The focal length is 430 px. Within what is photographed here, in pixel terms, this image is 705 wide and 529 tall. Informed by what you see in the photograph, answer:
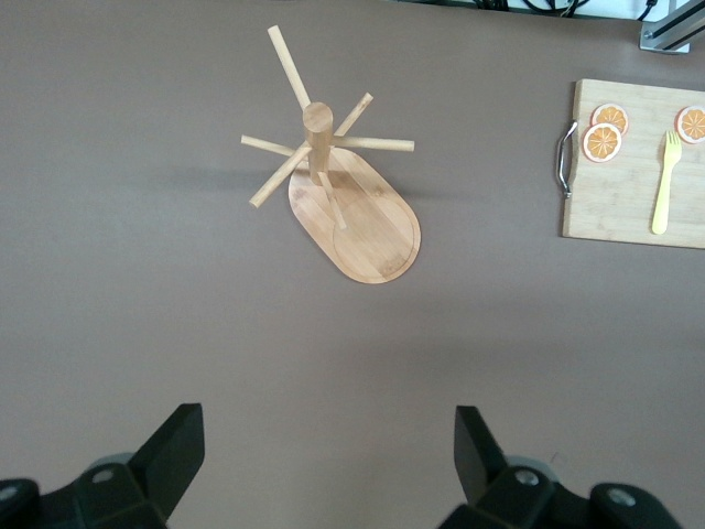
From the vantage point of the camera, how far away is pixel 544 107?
64.6cm

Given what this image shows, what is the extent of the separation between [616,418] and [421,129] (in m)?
0.552

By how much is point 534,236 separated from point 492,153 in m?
0.142

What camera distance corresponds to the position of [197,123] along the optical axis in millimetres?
604

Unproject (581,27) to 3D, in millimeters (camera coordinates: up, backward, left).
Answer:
(369, -645, -343)

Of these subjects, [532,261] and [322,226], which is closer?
[322,226]

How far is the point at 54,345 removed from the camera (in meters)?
0.602

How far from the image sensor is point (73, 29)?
58.4 centimetres

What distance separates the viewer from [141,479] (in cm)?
11.2

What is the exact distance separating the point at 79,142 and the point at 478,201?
0.578 meters

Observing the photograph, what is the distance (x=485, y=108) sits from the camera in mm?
638

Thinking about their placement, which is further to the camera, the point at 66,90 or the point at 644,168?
the point at 644,168

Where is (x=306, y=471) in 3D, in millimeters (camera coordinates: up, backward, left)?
(-305, -642, 74)

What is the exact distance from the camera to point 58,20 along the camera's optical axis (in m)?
0.582

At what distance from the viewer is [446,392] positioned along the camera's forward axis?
653 millimetres

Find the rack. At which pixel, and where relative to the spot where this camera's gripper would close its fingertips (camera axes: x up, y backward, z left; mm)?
(343, 187), offset (179, -451, 8)

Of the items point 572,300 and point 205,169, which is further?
point 572,300

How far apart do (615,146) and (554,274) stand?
0.697 ft
